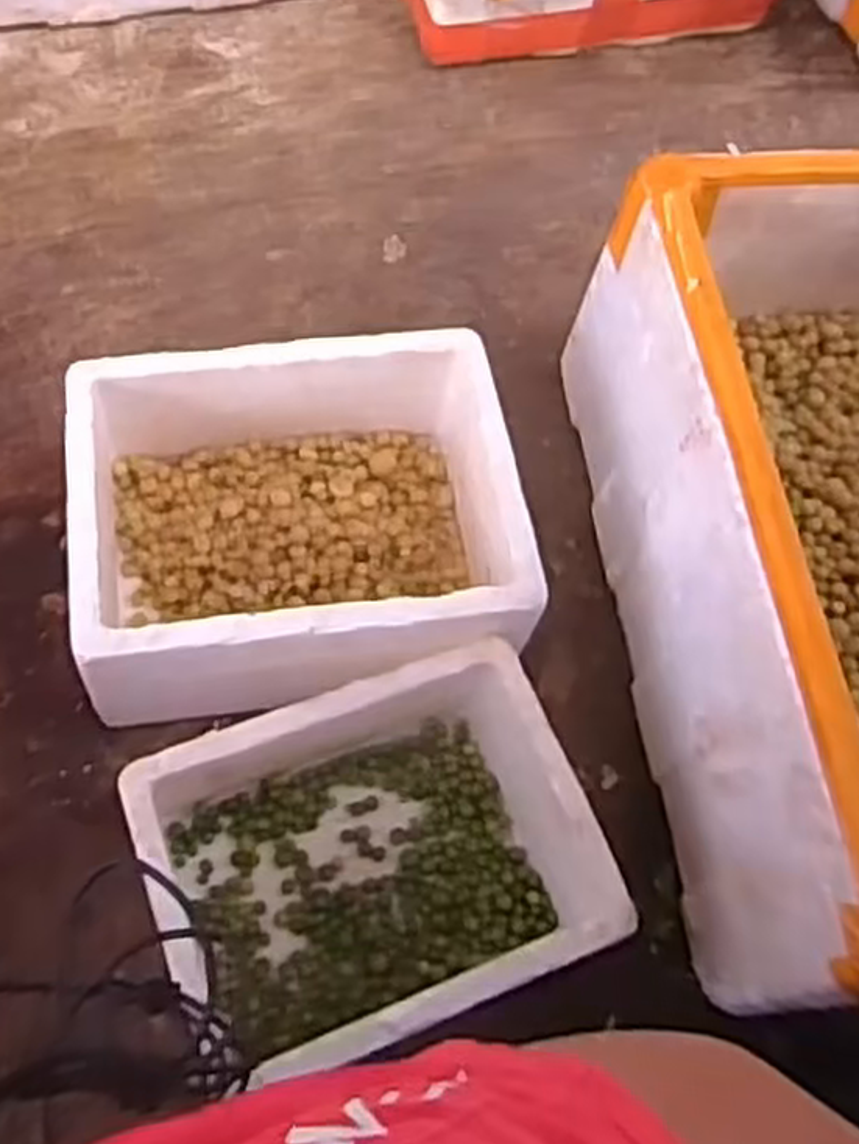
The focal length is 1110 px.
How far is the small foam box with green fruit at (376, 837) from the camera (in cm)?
77.6
